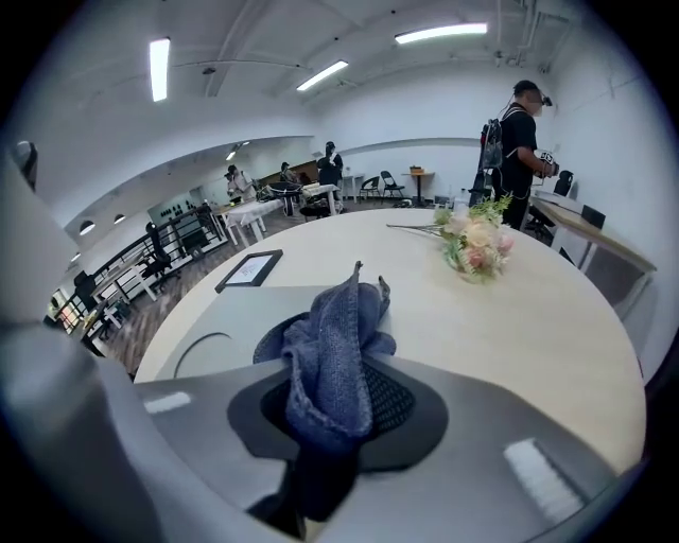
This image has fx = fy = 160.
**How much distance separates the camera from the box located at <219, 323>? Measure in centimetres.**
16.7 centimetres

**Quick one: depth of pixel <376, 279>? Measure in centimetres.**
27.7 centimetres

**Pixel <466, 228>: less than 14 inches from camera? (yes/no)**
Yes

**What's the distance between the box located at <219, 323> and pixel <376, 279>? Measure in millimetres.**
248 millimetres

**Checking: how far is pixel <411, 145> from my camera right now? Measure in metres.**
2.956 metres

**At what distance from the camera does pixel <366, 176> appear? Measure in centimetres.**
413.2 centimetres

